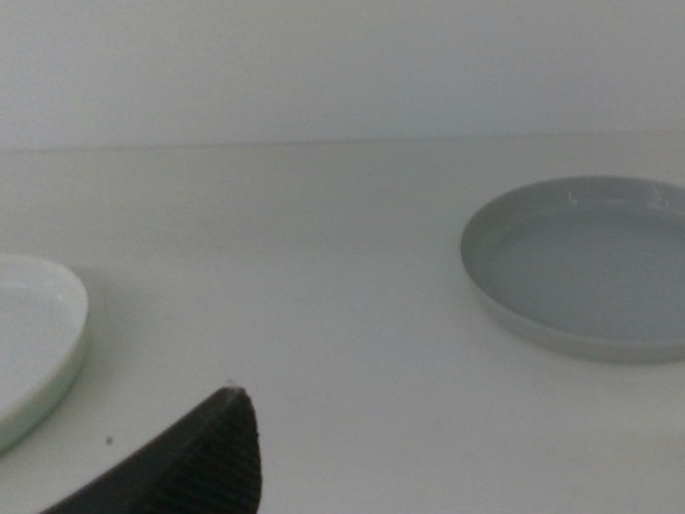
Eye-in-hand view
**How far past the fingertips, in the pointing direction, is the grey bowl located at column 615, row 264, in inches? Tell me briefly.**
Around 12.2 inches to go.

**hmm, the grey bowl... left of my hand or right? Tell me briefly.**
Right for the grey bowl.

